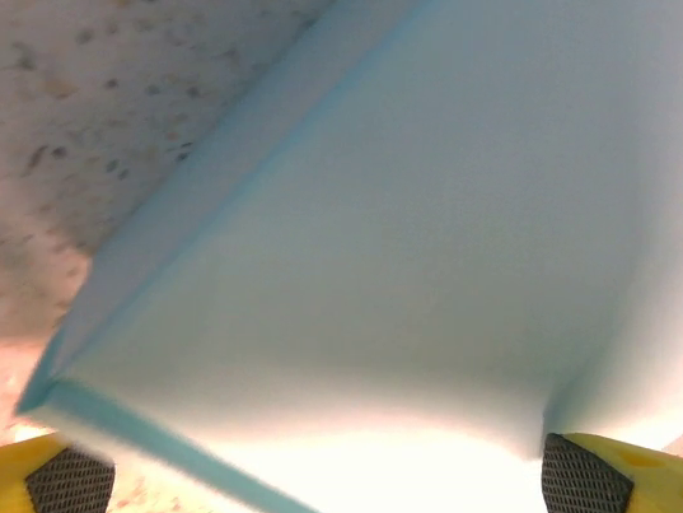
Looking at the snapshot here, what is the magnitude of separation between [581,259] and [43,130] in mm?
95

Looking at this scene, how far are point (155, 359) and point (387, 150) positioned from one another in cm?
4.3

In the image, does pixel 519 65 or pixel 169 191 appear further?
pixel 169 191

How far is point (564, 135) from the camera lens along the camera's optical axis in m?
0.072

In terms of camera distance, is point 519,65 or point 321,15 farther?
point 321,15

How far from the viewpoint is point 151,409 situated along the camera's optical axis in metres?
0.072

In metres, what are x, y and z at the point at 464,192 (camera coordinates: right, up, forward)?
(0.017, 0.009, 0.072)

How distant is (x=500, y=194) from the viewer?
2.88 inches

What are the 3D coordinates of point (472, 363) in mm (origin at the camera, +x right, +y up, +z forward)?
(22, -18, 84)

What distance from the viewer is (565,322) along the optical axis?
0.086 meters

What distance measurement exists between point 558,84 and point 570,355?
0.047m

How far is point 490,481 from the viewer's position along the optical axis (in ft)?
0.318

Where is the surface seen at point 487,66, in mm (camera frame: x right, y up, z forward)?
(19, 25, 66)

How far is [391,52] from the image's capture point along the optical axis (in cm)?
6.3

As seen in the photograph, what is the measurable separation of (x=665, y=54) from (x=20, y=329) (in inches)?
4.94

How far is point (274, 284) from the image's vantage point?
6.9cm

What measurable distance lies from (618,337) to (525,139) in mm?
44

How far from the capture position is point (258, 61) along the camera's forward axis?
90 millimetres

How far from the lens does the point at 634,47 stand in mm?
70

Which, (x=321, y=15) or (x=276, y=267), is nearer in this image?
(x=276, y=267)

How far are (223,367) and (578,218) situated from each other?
0.193 feet
